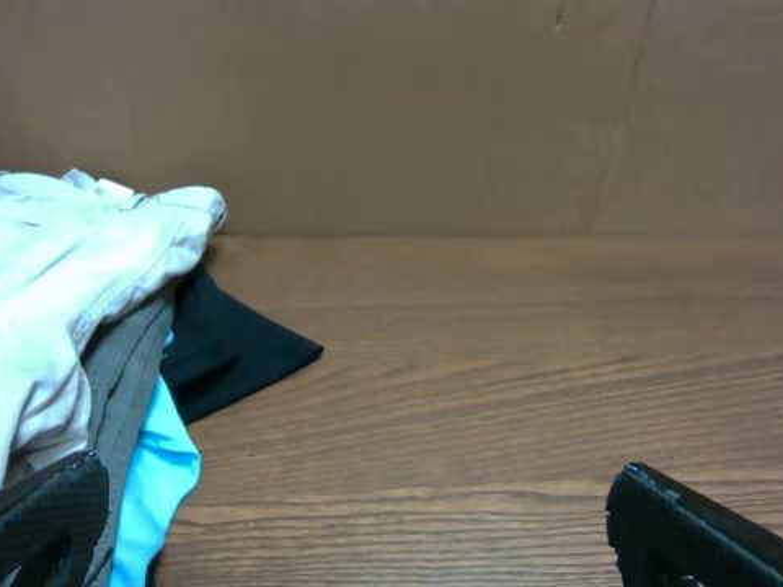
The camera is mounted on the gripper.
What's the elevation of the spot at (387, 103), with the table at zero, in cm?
Its height is 15.0 centimeters.
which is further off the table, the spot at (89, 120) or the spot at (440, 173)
The spot at (89, 120) is higher.
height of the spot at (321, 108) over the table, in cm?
It's 14.4 centimeters up.
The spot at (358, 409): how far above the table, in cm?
Its height is 0.0 centimeters.
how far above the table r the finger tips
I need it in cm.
The tips are 17.2 centimeters up.
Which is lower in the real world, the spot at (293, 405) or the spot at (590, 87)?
It's the spot at (293, 405).
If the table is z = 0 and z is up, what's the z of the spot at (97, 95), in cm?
Its height is 15.2 centimeters.
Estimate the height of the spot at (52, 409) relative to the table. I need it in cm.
Its height is 7.5 centimeters.
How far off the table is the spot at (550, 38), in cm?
Its height is 21.9 centimeters.
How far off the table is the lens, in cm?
The camera is at 24.9 centimeters.
